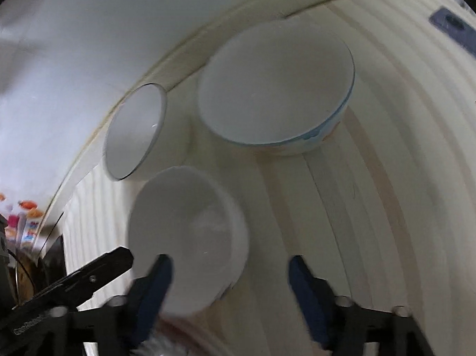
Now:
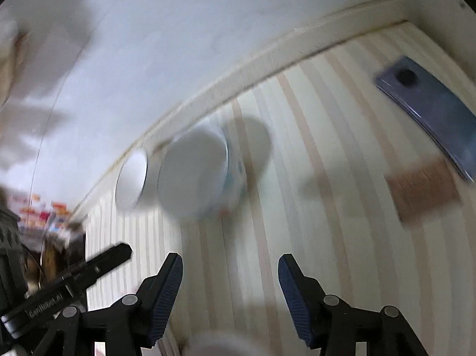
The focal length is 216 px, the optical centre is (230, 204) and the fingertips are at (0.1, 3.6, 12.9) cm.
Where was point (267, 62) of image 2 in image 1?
out of view
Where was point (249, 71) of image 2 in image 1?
out of view
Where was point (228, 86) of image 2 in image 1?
[270, 9]
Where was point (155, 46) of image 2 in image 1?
out of view
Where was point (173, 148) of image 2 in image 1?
[223, 61]
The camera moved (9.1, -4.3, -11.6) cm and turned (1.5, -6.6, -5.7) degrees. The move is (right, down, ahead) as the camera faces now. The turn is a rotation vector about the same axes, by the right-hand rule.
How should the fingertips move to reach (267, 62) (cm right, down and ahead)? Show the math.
Same point in image 1: out of view, so can't triangulate
Depth by eye ~ 25.0 cm
Right of the camera ~ 5.1 cm
Down from the camera ~ -19.7 cm
Offset = (right, down, depth) - fingertips = (5.1, -19.7, 25.0) - (0.1, 3.6, 12.9) = (5.0, -23.3, 12.1) cm
Between the fingers? no
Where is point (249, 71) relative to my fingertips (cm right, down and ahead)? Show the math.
Same point in image 1: out of view, so can't triangulate
Depth by eye ~ 26.2 cm
Right of the camera ~ 2.6 cm
Down from the camera ~ -18.8 cm
Offset = (right, down, depth) - fingertips = (2.6, -18.8, 26.2) - (0.1, 3.6, 12.9) = (2.5, -22.4, 13.3) cm
Between the fingers? no
